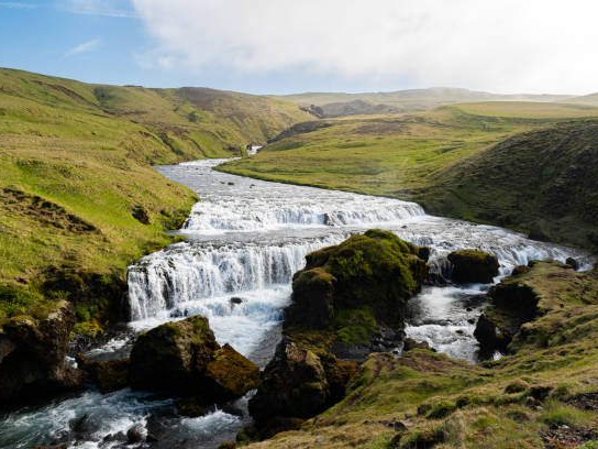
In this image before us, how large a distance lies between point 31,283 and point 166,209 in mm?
25612

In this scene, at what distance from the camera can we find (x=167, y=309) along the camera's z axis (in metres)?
30.3

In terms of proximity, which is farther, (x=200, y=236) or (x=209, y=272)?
(x=200, y=236)

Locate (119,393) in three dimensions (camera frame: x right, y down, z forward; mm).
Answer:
(-10090, 9486, 19971)

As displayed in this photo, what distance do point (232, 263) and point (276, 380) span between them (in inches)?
755

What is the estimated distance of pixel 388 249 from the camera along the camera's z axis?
31.8 metres

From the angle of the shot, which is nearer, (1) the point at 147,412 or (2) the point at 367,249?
(1) the point at 147,412

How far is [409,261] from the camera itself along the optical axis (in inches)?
1304

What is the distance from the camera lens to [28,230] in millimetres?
31111

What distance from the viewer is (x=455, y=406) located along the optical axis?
10.5 metres

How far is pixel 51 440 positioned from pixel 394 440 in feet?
52.6

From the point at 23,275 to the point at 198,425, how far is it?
18.0m

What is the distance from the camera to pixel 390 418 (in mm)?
11747

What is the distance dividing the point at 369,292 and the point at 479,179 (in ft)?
177

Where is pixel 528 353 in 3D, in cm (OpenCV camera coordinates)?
(1158, 653, 1763)

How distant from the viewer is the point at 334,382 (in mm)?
17658

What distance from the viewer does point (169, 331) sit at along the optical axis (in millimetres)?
20399

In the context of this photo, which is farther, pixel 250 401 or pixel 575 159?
pixel 575 159

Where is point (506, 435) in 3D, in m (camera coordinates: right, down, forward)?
(4.85, 4.93, 8.18)

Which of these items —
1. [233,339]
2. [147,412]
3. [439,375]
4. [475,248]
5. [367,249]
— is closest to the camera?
[439,375]

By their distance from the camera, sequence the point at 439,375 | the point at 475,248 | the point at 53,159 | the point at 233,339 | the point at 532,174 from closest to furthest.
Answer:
1. the point at 439,375
2. the point at 233,339
3. the point at 475,248
4. the point at 53,159
5. the point at 532,174

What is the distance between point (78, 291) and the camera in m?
26.9

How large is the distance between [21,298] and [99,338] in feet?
18.3
